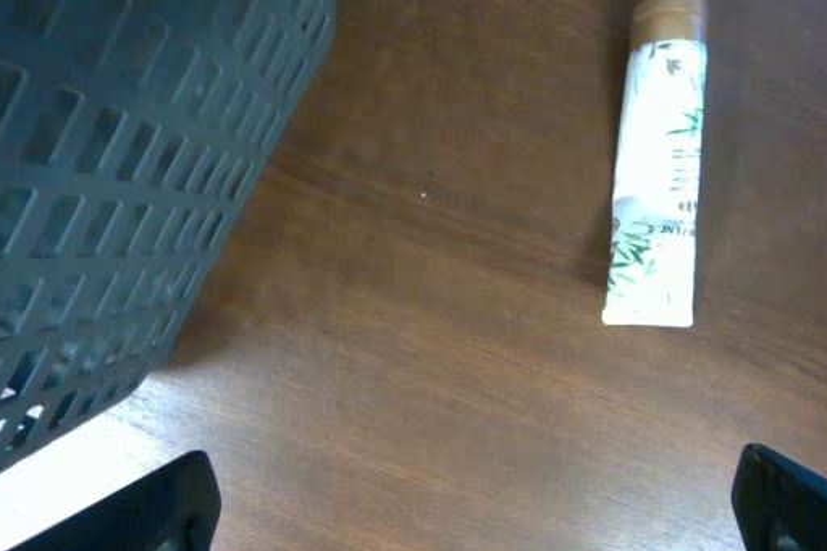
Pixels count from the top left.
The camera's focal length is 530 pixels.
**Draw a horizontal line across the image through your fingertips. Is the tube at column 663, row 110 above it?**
Yes.

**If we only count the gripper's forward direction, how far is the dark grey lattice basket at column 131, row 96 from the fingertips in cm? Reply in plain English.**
14.1 cm or so.

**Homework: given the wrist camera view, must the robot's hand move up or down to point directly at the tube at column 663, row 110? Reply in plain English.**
Go up to aim at the tube.

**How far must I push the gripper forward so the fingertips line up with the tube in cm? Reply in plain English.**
Close to 27.6 cm.

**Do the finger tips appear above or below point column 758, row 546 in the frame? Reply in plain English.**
In the frame, the finger tips are above point column 758, row 546.

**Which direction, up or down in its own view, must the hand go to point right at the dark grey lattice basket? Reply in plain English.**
I'd say up.

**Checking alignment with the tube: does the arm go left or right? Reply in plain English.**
The tube? right.

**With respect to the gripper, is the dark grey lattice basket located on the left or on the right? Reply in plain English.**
Left, as far as I can tell.

